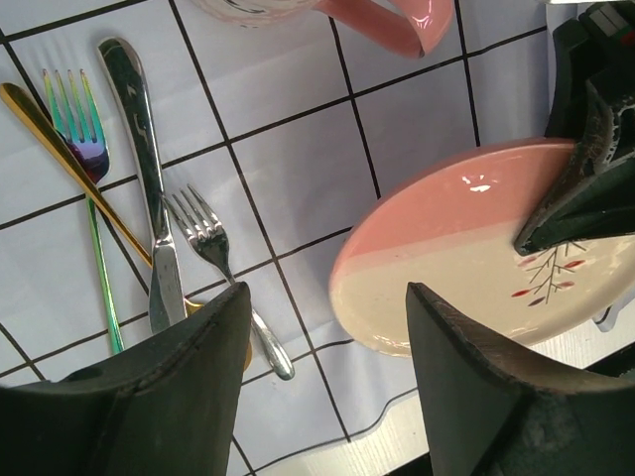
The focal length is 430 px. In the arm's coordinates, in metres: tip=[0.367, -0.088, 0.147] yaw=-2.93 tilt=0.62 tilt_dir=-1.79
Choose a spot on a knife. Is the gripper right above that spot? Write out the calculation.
Knife: pixel (143, 149)
Spot straight below the gripper: (267, 202)
Offset right in the picture ≈ -0.070 m
Offset up in the picture ≈ 0.037 m
Picture right, in the arm's axes = (cos(yaw), sin(yaw)) = (cos(-2.93), sin(-2.93)) = (-0.978, -0.210)
Picture up, in the arm's axes = (-sin(yaw), cos(yaw)) = (0.210, -0.978)
Move = offset right × picture right + offset up × picture up = -0.070 × (-0.978, -0.210) + 0.037 × (0.210, -0.978) = (0.076, -0.021) m
Goal = tip + move = (0.367, -0.088) + (0.076, -0.021) = (0.443, -0.109) m
Length of the move = √(0.076² + (-0.021)²) = 0.079 m
Lined up (within 0.02 m)? 0.079 ≥ 0.02, so no
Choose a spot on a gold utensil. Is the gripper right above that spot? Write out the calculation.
Gold utensil: pixel (29, 115)
Spot straight below the gripper: (267, 202)
Offset right in the picture ≈ -0.121 m
Offset up in the picture ≈ 0.057 m
Picture right, in the arm's axes = (cos(yaw), sin(yaw)) = (cos(-2.93), sin(-2.93)) = (-0.978, -0.210)
Picture up, in the arm's axes = (-sin(yaw), cos(yaw)) = (0.210, -0.978)
Move = offset right × picture right + offset up × picture up = -0.121 × (-0.978, -0.210) + 0.057 × (0.210, -0.978) = (0.130, -0.030) m
Goal = tip + move = (0.367, -0.088) + (0.130, -0.030) = (0.497, -0.118) m
Length of the move = √(0.130² + (-0.030)²) = 0.133 m
Lined up (within 0.02 m)? 0.133 ≥ 0.02, so no
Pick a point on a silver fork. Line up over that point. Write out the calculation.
Silver fork: pixel (207, 238)
Spot straight below the gripper: (267, 202)
Offset right in the picture ≈ -0.039 m
Offset up in the picture ≈ -0.019 m
Picture right, in the arm's axes = (cos(yaw), sin(yaw)) = (cos(-2.93), sin(-2.93)) = (-0.978, -0.210)
Picture up, in the arm's axes = (-sin(yaw), cos(yaw)) = (0.210, -0.978)
Move = offset right × picture right + offset up × picture up = -0.039 × (-0.978, -0.210) + (-0.019) × (0.210, -0.978) = (0.034, 0.027) m
Goal = tip + move = (0.367, -0.088) + (0.034, 0.027) = (0.401, -0.061) m
Length of the move = √(0.034² + 0.027²) = 0.043 m
Lined up before moving (within 0.02 m)? 0.043 ≥ 0.02, so no
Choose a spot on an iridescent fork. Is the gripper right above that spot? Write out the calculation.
Iridescent fork: pixel (84, 129)
Spot straight below the gripper: (267, 202)
Offset right in the picture ≈ -0.097 m
Offset up in the picture ≈ 0.048 m
Picture right, in the arm's axes = (cos(yaw), sin(yaw)) = (cos(-2.93), sin(-2.93)) = (-0.978, -0.210)
Picture up, in the arm's axes = (-sin(yaw), cos(yaw)) = (0.210, -0.978)
Move = offset right × picture right + offset up × picture up = -0.097 × (-0.978, -0.210) + 0.048 × (0.210, -0.978) = (0.105, -0.027) m
Goal = tip + move = (0.367, -0.088) + (0.105, -0.027) = (0.472, -0.115) m
Length of the move = √(0.105² + (-0.027)²) = 0.108 m
Lined up (within 0.02 m)? 0.108 ≥ 0.02, so no
